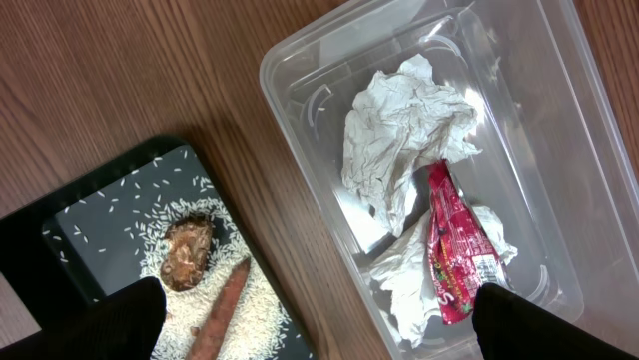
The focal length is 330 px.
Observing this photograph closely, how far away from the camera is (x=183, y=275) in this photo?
0.942ft

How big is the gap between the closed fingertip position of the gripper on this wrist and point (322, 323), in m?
0.249

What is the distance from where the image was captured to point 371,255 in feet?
1.016

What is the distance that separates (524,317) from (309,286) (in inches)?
10.15

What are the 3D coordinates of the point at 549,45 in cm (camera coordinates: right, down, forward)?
(15.8, -9.4, 22.2)

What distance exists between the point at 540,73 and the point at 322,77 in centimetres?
17.2

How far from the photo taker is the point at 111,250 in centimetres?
30.1

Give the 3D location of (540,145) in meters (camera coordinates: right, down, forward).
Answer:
(0.199, -0.032, 0.291)

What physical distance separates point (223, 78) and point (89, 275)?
0.225m

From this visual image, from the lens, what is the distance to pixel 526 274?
320mm

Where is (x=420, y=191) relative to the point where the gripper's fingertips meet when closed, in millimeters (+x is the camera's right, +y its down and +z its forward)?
(89, -25, 189)

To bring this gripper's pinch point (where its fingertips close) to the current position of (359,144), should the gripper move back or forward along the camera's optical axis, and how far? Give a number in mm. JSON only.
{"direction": "forward", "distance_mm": 188}

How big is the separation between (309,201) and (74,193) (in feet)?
0.670

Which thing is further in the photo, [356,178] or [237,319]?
[237,319]

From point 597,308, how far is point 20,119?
56.5 centimetres

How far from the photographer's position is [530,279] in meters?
0.321

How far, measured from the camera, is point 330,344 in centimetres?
32.3

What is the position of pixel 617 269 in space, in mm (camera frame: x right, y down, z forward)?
(223, 66, 241)

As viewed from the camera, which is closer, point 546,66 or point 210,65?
point 546,66

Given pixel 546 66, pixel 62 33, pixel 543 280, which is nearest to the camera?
pixel 546 66

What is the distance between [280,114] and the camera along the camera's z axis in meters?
0.192

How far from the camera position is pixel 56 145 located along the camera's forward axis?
11.40 inches

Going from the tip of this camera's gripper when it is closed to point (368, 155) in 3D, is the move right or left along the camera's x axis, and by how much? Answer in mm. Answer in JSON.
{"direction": "right", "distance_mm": 43}

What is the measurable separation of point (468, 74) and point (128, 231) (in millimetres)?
345

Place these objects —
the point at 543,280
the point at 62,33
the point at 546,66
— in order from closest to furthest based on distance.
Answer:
the point at 546,66 < the point at 62,33 < the point at 543,280

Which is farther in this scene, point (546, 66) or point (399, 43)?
point (399, 43)

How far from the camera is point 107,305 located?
0.238 ft
